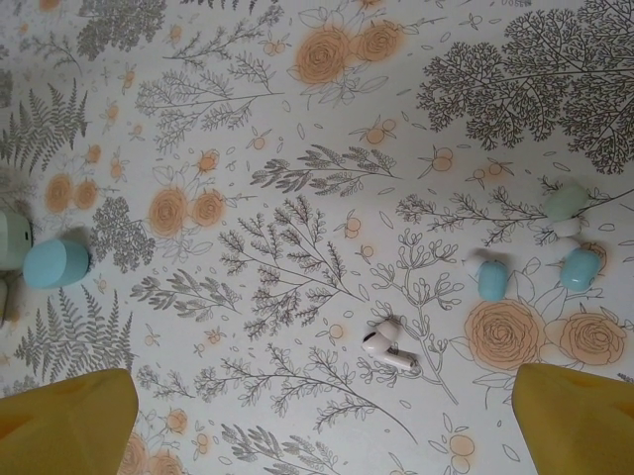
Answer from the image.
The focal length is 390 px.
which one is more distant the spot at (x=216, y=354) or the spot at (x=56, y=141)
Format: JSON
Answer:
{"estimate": "spot at (x=56, y=141)"}
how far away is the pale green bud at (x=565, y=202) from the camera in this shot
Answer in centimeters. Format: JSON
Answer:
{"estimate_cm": 20}
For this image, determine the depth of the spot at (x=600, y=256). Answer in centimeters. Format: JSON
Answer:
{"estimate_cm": 20}
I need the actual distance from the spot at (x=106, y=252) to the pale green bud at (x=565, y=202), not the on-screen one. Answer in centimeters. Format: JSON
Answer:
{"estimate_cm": 35}
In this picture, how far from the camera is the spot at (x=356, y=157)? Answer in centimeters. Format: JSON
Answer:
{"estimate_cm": 26}
